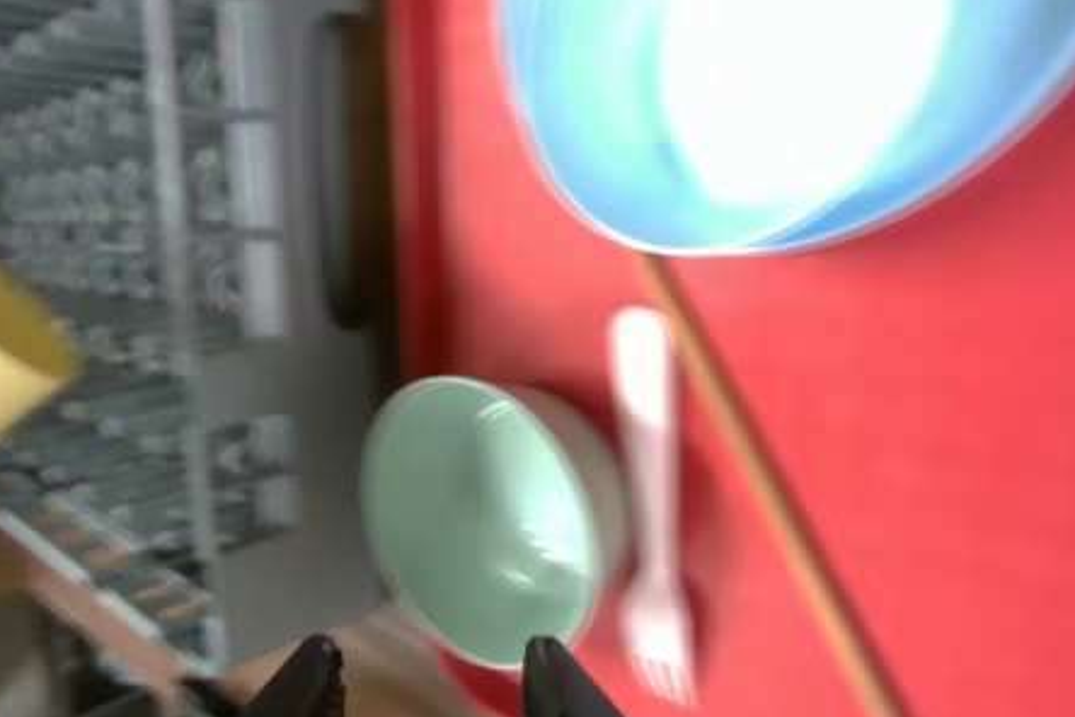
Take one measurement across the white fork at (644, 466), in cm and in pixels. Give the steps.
True size ~ 15.7 cm
Opposite edges: (633, 308), (661, 697)
Size in pixels = sqrt((661 - 633)**2 + (697 - 308)**2) = 390 px
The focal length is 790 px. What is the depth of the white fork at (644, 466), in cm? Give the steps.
Depth = focal length * true size / size in pixels = 790 * 15.7 / 390 = 31.8 cm
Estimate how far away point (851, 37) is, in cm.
22.6
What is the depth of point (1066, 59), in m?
0.180
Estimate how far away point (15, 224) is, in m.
0.657
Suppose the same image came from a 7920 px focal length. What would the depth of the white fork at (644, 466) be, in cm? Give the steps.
Depth = focal length * true size / size in pixels = 7920 * 15.7 / 390 = 318.8 cm
